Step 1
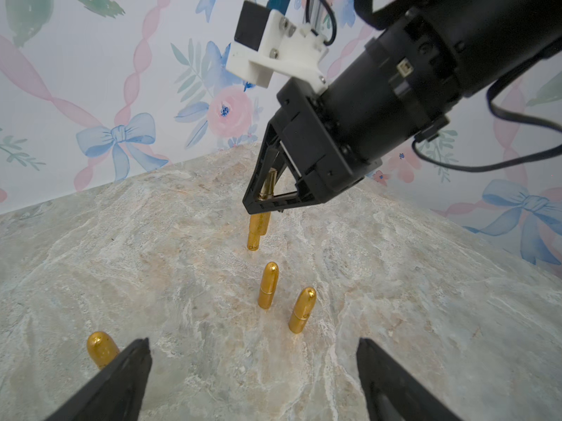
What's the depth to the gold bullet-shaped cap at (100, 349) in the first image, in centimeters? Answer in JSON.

{"result_cm": 17.8}

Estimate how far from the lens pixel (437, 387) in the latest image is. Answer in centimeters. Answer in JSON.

{"result_cm": 28.0}

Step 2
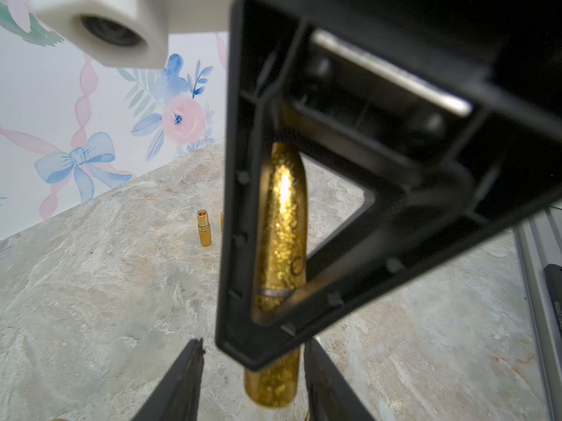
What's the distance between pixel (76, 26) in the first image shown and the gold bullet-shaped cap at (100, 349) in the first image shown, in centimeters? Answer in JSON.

{"result_cm": 42.0}

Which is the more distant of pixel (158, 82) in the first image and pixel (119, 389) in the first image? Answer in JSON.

{"result": "pixel (158, 82) in the first image"}

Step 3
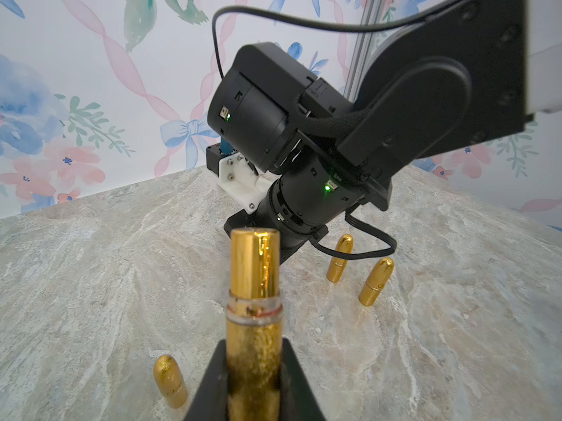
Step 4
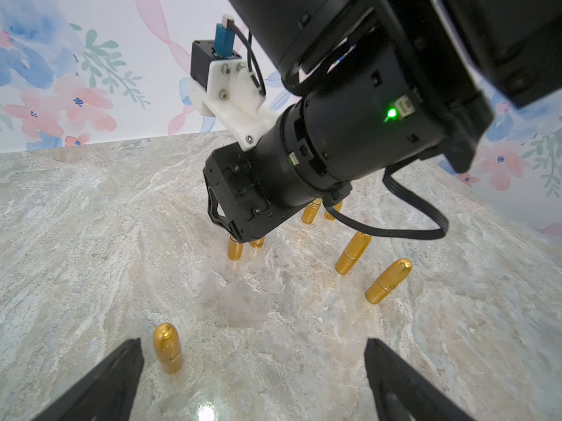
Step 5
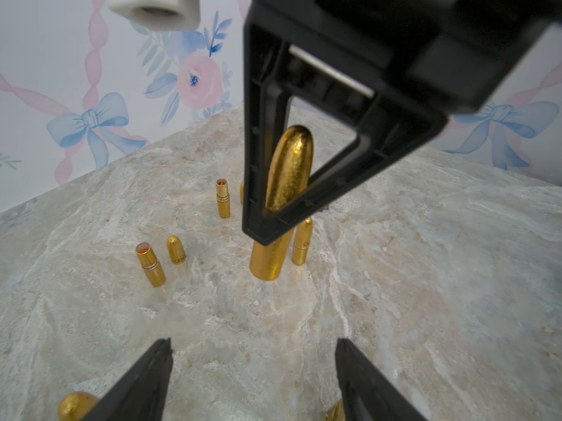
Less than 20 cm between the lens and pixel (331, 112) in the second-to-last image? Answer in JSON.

{"result": true}

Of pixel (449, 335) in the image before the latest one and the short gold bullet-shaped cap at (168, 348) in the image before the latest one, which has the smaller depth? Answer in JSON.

{"result": "short gold bullet-shaped cap at (168, 348) in the image before the latest one"}

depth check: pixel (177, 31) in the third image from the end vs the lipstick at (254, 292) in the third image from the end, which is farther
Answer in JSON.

{"result": "pixel (177, 31) in the third image from the end"}

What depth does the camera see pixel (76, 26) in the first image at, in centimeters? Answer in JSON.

{"result_cm": 32.0}

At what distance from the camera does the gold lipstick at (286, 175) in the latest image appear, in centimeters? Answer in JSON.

{"result_cm": 10.4}

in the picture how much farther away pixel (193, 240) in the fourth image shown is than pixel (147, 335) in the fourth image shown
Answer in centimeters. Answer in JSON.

{"result_cm": 8.7}

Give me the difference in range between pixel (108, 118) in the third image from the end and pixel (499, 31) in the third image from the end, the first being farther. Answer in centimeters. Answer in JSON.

{"result_cm": 28.2}

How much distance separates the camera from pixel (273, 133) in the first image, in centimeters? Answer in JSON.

{"result_cm": 17.1}

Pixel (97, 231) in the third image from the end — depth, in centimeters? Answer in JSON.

{"result_cm": 34.4}

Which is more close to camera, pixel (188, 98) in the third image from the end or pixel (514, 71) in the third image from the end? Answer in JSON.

{"result": "pixel (514, 71) in the third image from the end"}

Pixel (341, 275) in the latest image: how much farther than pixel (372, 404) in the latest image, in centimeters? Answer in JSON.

{"result_cm": 24.0}

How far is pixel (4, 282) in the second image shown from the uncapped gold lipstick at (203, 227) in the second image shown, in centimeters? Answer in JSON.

{"result_cm": 28.8}

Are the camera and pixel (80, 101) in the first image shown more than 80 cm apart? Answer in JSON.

{"result": false}

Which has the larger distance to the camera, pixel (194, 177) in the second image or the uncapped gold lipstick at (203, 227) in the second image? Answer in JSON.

{"result": "pixel (194, 177) in the second image"}

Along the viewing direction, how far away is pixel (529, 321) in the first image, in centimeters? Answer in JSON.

{"result_cm": 37.5}

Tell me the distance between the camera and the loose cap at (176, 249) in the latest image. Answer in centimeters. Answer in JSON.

{"result_cm": 28.7}

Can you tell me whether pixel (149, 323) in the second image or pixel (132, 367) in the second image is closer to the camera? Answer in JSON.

{"result": "pixel (132, 367) in the second image"}

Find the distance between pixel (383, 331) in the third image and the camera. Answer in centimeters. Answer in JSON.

{"result_cm": 28.9}

